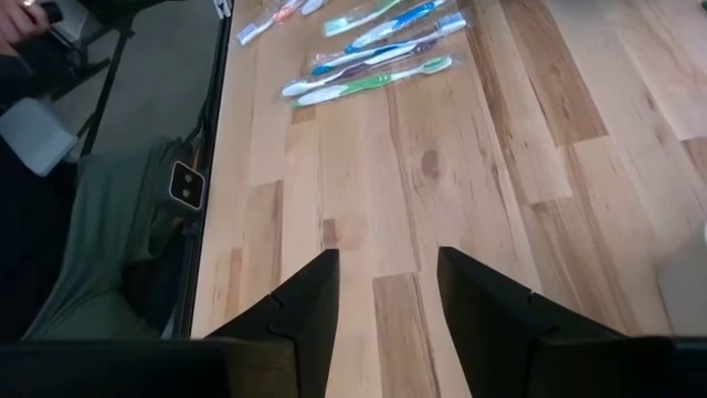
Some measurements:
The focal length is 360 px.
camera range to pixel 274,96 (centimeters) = 44.7
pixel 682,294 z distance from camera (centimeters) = 24.4
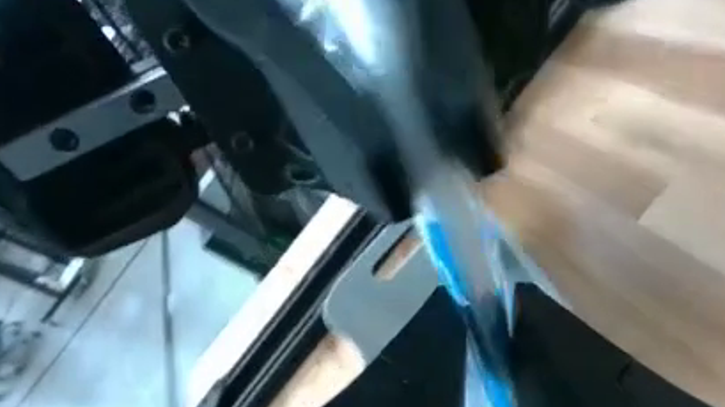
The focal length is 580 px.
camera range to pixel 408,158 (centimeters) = 8.0
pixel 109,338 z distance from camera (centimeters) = 406.0
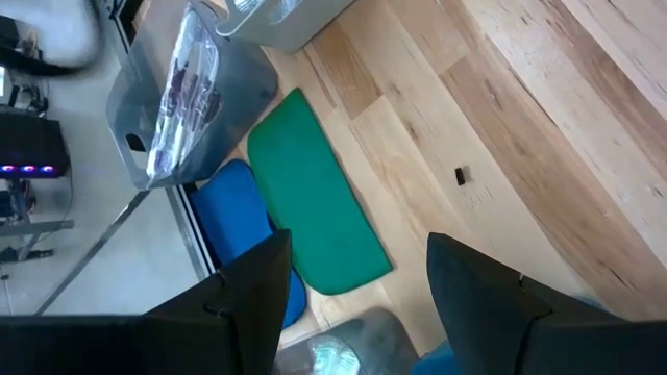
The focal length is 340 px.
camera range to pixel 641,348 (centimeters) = 4.0
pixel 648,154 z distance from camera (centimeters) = 19.8
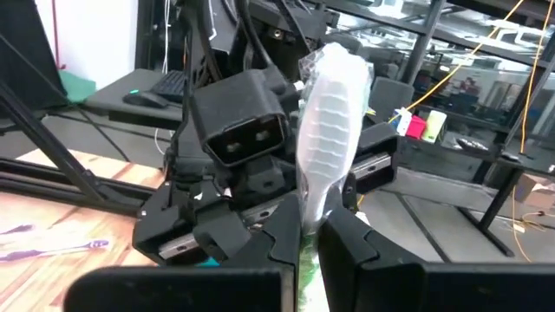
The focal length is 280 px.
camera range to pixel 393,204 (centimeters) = 294.8
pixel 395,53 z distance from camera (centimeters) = 331.8
